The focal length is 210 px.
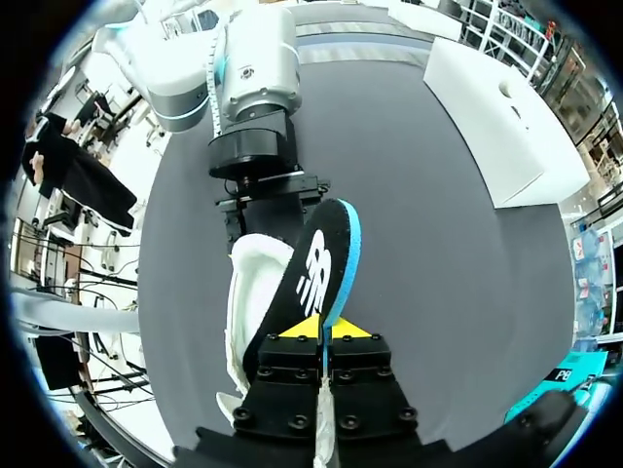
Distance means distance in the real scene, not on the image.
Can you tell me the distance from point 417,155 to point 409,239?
148mm

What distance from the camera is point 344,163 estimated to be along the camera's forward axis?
11.67 inches

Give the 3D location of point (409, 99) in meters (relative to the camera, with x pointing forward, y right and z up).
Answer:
(0.336, 0.178, 0.300)

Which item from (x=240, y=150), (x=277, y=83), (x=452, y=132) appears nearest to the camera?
(x=240, y=150)

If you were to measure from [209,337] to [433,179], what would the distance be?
16.35 inches

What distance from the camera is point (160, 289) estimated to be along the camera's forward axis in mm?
262

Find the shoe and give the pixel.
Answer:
(248,303)

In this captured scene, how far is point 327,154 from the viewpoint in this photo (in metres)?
0.303

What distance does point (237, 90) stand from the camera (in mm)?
153

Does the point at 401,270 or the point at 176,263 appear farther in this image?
the point at 176,263

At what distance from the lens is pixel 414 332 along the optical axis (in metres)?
0.226

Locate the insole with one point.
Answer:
[316, 268]

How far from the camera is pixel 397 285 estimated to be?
24.4 cm

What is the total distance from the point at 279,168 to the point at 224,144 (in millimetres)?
59

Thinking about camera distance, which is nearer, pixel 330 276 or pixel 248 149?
pixel 330 276

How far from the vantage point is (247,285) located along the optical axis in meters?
0.170

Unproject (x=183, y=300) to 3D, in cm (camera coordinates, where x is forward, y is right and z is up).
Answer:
(25.4, -22.4, -9.5)

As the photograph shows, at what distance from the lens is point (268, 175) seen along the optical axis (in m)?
0.192

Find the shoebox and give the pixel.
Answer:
(506, 128)

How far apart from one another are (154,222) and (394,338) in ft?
1.517
